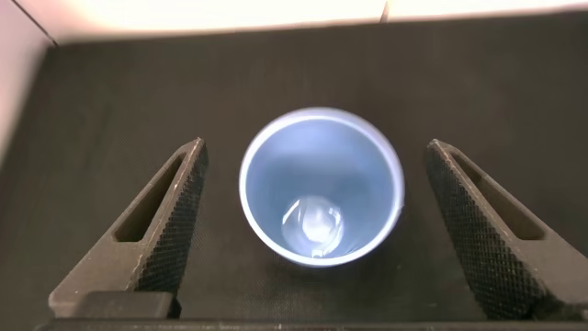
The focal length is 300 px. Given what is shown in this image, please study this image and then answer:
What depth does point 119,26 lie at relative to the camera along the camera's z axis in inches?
13.82

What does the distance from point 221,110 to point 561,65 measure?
335 mm

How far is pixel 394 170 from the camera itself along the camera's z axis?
153mm

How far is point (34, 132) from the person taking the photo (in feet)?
0.997

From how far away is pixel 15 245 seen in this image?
0.252 metres

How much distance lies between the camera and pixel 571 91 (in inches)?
10.75

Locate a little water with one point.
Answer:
(315, 225)

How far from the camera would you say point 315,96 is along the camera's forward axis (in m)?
0.296

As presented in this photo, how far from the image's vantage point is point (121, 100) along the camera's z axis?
31.5 centimetres

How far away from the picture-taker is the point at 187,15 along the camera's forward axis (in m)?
0.335

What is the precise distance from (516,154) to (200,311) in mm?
287

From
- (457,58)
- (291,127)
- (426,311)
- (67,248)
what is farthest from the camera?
(457,58)

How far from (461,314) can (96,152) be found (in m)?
0.342

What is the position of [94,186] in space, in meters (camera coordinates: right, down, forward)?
(-0.180, 0.020, 0.273)

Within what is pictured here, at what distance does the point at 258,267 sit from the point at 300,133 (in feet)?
0.391

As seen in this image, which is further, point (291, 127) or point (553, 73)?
point (553, 73)

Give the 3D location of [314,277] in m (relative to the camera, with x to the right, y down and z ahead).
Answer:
(0.020, 0.086, 0.226)

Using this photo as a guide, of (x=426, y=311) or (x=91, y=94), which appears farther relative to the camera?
(x=91, y=94)
